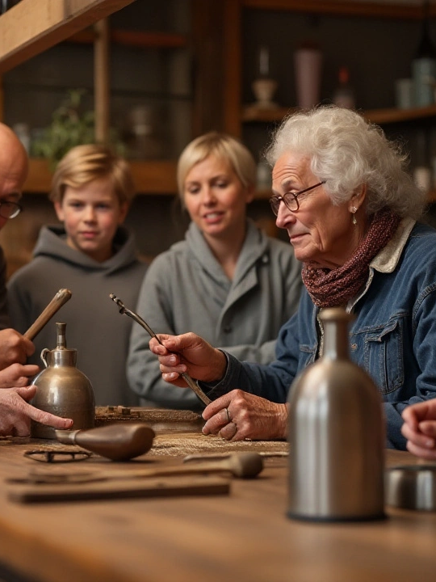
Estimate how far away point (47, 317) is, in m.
2.566
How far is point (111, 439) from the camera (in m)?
1.828
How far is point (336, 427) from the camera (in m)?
1.261
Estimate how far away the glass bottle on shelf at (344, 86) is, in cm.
609.0
